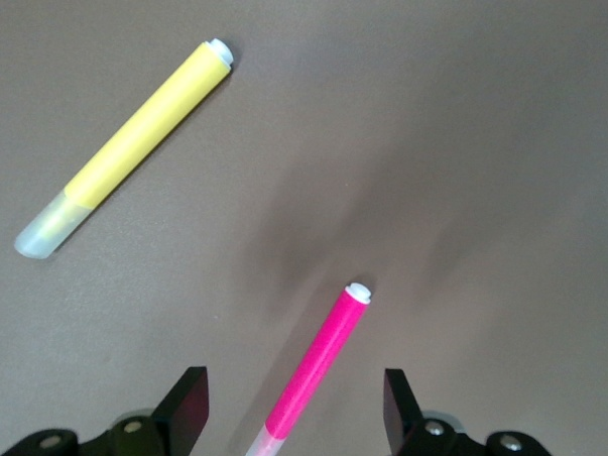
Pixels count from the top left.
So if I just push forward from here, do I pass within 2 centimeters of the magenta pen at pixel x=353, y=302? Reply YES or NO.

NO.

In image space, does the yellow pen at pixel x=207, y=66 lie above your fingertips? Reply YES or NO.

YES.

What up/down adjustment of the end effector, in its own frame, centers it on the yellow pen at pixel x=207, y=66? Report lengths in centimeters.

14 centimeters up.

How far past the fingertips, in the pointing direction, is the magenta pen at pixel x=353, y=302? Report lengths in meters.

0.04 meters.

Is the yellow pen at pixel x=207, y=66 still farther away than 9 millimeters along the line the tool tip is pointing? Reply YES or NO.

YES.

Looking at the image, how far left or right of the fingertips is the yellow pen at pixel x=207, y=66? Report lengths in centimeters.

4 centimeters left.

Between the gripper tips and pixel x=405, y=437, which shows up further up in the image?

The gripper tips.

